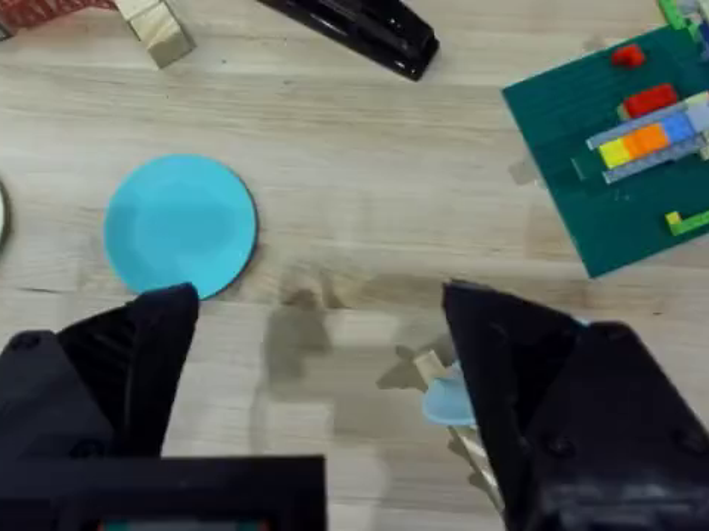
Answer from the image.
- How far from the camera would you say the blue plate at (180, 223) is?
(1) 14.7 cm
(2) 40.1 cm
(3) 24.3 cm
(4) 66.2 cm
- (2) 40.1 cm
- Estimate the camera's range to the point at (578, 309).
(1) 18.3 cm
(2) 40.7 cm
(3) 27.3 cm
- (2) 40.7 cm
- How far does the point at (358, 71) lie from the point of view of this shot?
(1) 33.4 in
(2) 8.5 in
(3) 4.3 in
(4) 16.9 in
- (4) 16.9 in
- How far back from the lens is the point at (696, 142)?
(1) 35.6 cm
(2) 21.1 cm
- (1) 35.6 cm
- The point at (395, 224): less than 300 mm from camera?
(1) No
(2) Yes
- (1) No
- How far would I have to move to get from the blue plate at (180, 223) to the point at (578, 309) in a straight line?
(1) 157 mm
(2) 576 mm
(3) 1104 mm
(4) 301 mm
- (4) 301 mm
